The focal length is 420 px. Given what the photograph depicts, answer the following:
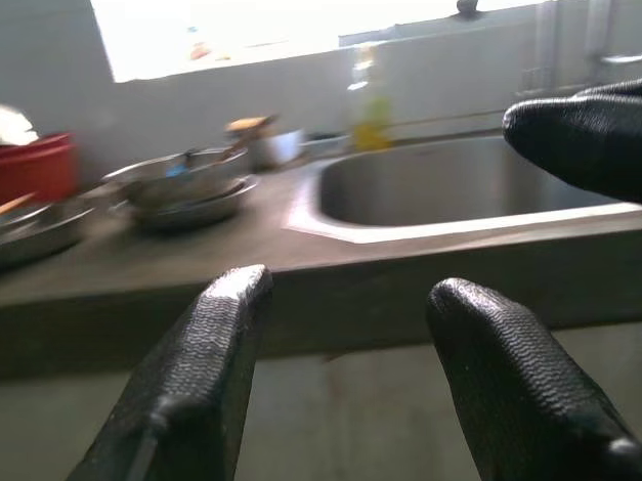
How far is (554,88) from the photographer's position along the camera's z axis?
68.2 centimetres

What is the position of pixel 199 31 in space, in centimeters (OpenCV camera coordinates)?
(-27.3, -46.9, 92.3)

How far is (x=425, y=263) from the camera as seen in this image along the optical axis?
12.43 inches

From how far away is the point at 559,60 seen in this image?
759 mm

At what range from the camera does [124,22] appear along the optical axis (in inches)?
32.30

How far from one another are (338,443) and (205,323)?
15.88 inches

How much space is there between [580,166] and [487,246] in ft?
0.638

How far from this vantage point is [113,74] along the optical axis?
2.673 ft

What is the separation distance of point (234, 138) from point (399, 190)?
0.323 m

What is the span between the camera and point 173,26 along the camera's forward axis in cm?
91.9

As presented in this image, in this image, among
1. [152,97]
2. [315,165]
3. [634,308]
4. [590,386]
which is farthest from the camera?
[152,97]

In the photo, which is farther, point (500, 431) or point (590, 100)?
point (590, 100)

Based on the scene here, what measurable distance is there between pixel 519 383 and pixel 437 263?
25.7cm

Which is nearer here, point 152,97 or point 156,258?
point 156,258

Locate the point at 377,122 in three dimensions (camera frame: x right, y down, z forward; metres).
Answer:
(0.102, -0.215, 0.751)

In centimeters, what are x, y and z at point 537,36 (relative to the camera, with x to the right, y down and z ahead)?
(39.2, -37.1, 74.2)

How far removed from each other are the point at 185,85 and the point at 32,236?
19.56 inches

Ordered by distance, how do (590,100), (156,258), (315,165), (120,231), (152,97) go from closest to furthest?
(590,100)
(156,258)
(120,231)
(315,165)
(152,97)

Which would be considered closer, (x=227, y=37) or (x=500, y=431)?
(x=500, y=431)

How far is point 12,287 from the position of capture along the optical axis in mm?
380

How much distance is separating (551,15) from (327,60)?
1.236ft

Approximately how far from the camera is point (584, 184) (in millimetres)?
126

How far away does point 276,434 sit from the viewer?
42.0cm
